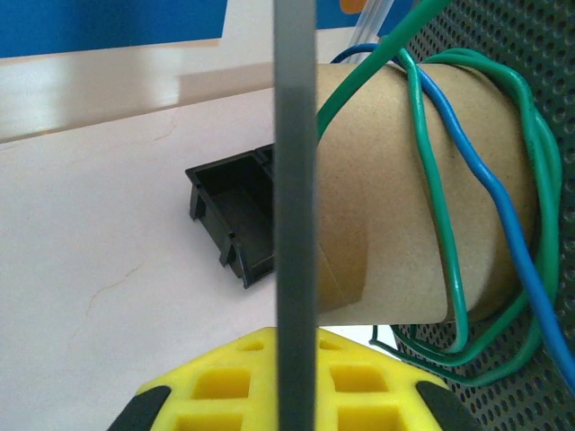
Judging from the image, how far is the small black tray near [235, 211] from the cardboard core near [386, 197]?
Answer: About 492 mm
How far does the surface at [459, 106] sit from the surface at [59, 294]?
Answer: About 480 mm
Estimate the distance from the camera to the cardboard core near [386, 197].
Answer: About 95 mm
